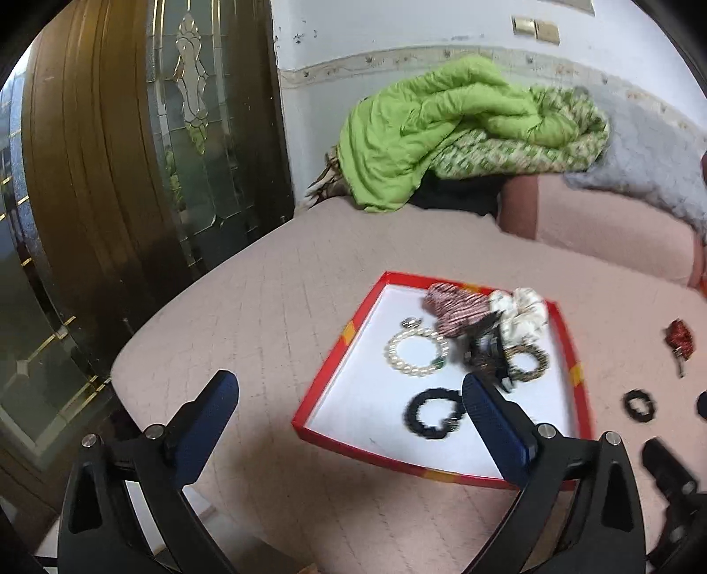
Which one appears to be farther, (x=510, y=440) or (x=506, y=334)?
(x=506, y=334)

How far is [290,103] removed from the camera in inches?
36.83

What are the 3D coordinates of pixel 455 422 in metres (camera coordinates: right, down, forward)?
(0.091, 0.111, 0.206)

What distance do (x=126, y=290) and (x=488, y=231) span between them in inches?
39.30

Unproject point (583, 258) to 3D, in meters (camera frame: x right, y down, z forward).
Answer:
(0.563, -0.089, 0.473)

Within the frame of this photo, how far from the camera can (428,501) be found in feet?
0.518

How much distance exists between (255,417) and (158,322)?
29.5 cm

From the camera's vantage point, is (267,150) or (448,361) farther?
(267,150)

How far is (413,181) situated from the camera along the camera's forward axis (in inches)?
26.60

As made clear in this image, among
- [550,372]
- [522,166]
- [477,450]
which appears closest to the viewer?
[477,450]

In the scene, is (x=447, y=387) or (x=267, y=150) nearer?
(x=447, y=387)

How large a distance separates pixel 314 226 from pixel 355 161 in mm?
232

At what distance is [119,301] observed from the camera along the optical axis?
57.2 centimetres

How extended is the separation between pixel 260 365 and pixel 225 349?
64 millimetres

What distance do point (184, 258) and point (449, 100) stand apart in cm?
92.5

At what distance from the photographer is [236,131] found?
80.2 centimetres

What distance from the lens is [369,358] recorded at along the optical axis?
286 mm

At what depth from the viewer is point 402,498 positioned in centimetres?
16.4

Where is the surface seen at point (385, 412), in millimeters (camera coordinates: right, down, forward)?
(32, 106, 229)

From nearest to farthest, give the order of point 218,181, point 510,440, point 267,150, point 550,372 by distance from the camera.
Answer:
point 510,440
point 550,372
point 218,181
point 267,150

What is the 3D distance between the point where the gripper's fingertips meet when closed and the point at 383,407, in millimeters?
127

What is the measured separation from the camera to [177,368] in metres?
0.296

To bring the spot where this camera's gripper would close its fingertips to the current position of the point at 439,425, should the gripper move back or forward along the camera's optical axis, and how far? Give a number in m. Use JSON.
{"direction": "forward", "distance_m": 0.078}

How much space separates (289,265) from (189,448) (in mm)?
451

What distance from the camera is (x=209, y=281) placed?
483 mm

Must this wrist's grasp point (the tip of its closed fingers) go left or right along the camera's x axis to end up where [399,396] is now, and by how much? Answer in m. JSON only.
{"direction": "right", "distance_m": 0.046}

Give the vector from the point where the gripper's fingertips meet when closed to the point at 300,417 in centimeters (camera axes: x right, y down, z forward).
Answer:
(-4.3, 6.8, 8.1)
